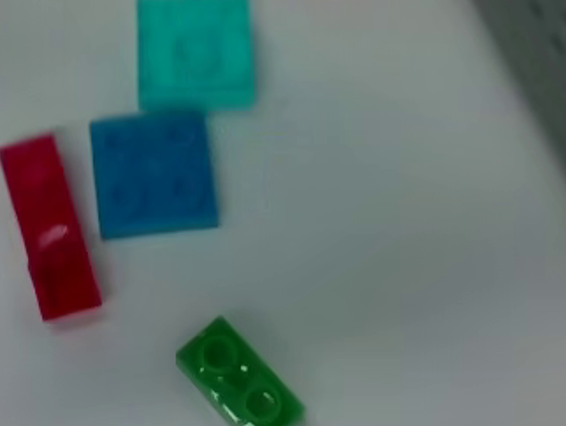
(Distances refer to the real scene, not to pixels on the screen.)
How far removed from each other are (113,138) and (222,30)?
0.146ft

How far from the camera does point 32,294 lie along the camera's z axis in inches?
10.91

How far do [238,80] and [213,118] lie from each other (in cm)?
1.4

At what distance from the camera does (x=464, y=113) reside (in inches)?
11.94

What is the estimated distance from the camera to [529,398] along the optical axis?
0.276 meters

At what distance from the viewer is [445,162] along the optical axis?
0.298 meters

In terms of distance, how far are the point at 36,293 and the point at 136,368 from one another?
3.2 centimetres

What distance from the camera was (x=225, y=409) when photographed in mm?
262

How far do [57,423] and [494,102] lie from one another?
0.148 m

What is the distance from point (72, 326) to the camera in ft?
0.902

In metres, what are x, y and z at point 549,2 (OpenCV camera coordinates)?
(0.064, -0.051, 0.264)

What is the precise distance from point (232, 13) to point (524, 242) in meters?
0.101

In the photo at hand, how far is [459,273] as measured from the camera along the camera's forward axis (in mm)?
287

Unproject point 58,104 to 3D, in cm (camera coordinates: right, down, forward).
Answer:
(-6.3, -3.1, 29.8)

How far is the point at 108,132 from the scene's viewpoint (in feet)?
0.927

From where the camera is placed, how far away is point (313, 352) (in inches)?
10.89

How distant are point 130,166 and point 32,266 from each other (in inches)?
1.48

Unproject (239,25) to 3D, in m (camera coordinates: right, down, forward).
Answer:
(-0.012, -0.052, 0.298)
